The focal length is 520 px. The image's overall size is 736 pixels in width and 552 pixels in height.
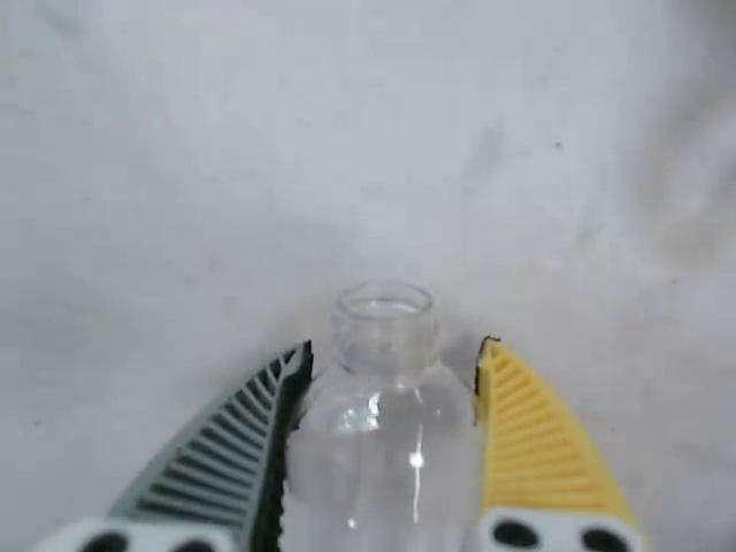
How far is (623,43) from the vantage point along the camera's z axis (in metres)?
0.128

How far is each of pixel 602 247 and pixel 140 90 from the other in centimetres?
13.0

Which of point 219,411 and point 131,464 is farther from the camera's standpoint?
point 131,464

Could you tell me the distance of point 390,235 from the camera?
5.66 inches

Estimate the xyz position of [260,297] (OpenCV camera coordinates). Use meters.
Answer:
(-0.032, 0.006, 0.151)

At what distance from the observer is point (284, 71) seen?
13.3 cm

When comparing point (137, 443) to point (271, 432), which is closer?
point (271, 432)

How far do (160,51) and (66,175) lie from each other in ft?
0.142

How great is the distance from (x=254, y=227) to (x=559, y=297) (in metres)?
0.088

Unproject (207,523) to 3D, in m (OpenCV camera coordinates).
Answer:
(-0.024, 0.037, 0.078)

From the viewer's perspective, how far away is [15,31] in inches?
5.17

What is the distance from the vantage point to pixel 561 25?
0.127m

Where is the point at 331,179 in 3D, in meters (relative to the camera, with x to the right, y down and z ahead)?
(-0.010, -0.026, 0.140)

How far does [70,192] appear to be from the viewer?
144 millimetres

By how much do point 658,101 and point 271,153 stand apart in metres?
0.100

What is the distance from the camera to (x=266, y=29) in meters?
0.130

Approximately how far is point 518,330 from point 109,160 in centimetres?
12.3

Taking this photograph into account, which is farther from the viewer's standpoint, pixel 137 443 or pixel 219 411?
pixel 137 443

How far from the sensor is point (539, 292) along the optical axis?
147 mm

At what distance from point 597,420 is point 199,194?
13.3 centimetres

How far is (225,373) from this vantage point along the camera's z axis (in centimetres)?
15.8
